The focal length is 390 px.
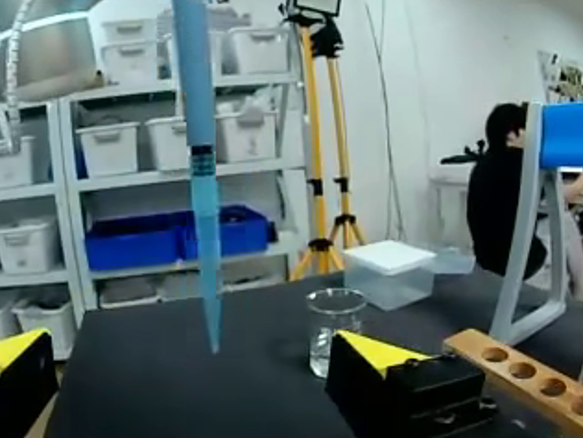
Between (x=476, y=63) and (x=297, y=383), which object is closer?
(x=297, y=383)

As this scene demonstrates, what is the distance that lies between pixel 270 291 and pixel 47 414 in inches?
51.35

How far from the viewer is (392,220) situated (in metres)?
2.775

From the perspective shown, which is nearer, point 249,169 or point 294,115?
point 249,169

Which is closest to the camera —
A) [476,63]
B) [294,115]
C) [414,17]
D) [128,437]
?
[128,437]

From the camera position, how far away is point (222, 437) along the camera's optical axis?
30.1 cm

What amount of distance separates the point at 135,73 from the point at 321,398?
5.650 ft

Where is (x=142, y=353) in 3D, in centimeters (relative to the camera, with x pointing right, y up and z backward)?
(-18.0, -17.4, -44.8)

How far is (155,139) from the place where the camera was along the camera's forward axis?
1592 millimetres

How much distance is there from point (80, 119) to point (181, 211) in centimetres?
80.7

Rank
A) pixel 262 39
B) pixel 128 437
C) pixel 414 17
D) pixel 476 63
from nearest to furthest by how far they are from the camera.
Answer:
1. pixel 128 437
2. pixel 262 39
3. pixel 414 17
4. pixel 476 63

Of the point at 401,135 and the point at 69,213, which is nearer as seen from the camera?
the point at 69,213

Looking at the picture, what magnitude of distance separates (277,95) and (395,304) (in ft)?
6.076

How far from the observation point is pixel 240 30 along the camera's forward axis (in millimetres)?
1713

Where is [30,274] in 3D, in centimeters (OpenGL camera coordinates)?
(-119.4, -27.9, -150.7)

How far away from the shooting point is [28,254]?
1.489 metres

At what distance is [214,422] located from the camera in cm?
32.1

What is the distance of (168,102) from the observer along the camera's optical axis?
204.2 centimetres

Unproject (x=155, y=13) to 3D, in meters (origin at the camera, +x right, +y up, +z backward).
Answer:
(-0.767, 1.251, -2.028)

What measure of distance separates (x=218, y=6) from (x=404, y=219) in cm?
193.8

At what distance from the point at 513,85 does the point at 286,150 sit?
2.592 meters

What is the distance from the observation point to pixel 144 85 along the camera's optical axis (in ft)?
5.227

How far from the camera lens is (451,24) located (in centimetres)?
286.3
